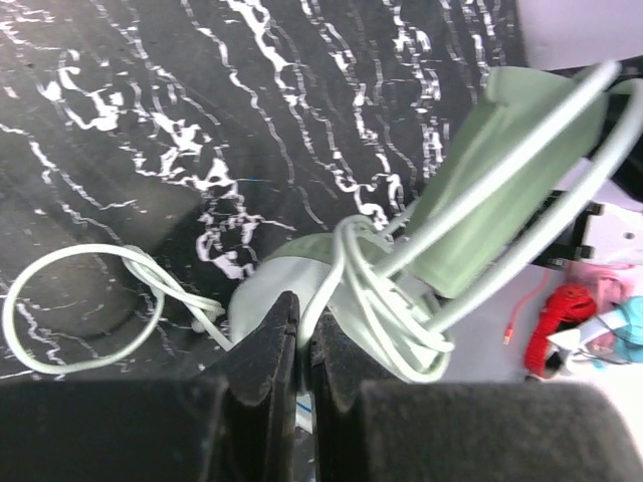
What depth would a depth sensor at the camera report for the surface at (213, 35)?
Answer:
From the viewpoint of this photo, the surface at (213, 35) is 0.292m away.
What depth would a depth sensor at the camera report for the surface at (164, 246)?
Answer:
From the viewpoint of this photo, the surface at (164, 246) is 0.292m away.
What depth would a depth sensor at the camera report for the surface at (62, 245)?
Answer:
From the viewpoint of this photo, the surface at (62, 245) is 0.248m away.
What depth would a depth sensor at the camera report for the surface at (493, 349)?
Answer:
From the viewpoint of this photo, the surface at (493, 349) is 0.732m away.
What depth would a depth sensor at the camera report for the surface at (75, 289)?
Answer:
From the viewpoint of this photo, the surface at (75, 289) is 0.257m away.
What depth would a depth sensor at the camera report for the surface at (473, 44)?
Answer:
From the viewpoint of this photo, the surface at (473, 44) is 0.523m away.
